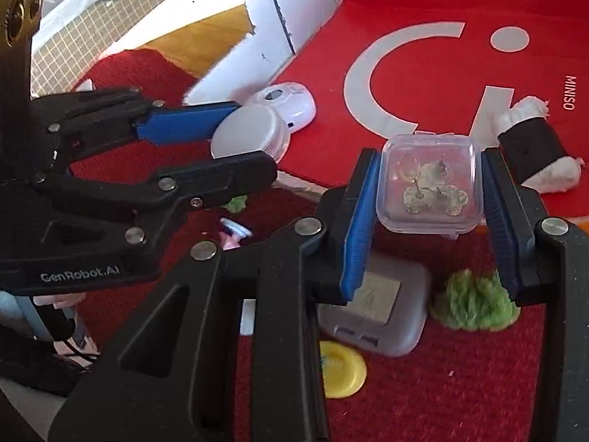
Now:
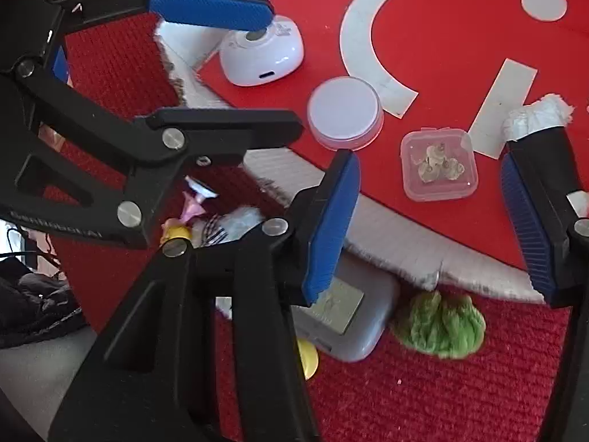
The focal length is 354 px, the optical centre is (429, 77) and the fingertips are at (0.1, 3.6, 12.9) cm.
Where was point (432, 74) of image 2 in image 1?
[426, 109]
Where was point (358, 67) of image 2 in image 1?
[363, 113]
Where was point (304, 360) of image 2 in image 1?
[352, 368]
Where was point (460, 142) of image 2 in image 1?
[460, 151]
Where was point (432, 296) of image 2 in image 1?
[464, 272]
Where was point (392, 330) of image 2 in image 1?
[433, 313]
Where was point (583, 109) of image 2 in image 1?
[559, 107]
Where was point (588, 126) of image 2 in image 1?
[566, 118]
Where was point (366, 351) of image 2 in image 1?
[412, 341]
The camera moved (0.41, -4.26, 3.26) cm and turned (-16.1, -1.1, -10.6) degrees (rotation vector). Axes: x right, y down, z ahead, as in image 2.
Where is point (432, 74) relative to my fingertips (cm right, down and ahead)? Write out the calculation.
Match in image 1: (426, 109)
Lens distortion: small
Without the rotation = (426, 109) rotated by (16.1, 1.1, 10.6) degrees = (436, 9)
Shift in y = 9 - 74 = -65 px
Pixels from centre = 9 - 77 = -68 px
Depth = (focal length * move down - pixels from centre * move ahead) / shift = (354 * (-4.26) - (-68) * 3.26) / (-65) = (-1508.04 - (-221.68)) / (-65) = -1286.36 / (-65) = 19.8 cm
Right of the camera = (x - centre x) * depth / focal length = (432 - 429) * 19.8 / 354 = 0.2 cm
Down from the camera = (y - centre y) * depth / focal length = (74 - 77) * 19.8 / 354 = -0.2 cm
From the fingertips = (right, down, depth) - fingertips = (0.2, -0.2, 19.8) - (0.1, 3.6, 12.9) = (0.1, -3.8, 6.9) cm
Between the fingers? no
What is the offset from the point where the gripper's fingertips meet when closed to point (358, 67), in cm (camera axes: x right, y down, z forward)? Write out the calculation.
Match in image 1: (363, 113)
Lens distortion: small
Without the rotation = (363, 113) rotated by (16.1, 1.1, 10.6) degrees = (373, 1)
Shift in y = 1 - 67 = -66 px
Pixels from centre = 1 - 77 = -76 px
Depth = (focal length * move down - pixels from centre * move ahead) / shift = (354 * (-4.26) - (-76) * 3.26) / (-66) = (-1508.04 - (-247.76)) / (-66) = -1260.28 / (-66) = 19.1 cm
Right of the camera = (x - centre x) * depth / focal length = (358 - 429) * 19.1 / 354 = -3.8 cm
Down from the camera = (y - centre y) * depth / focal length = (67 - 77) * 19.1 / 354 = -0.5 cm
From the fingertips = (right, down, depth) - fingertips = (-3.8, -0.5, 19.1) - (0.1, 3.6, 12.9) = (-3.9, -4.1, 6.2) cm
Between the fingers? no
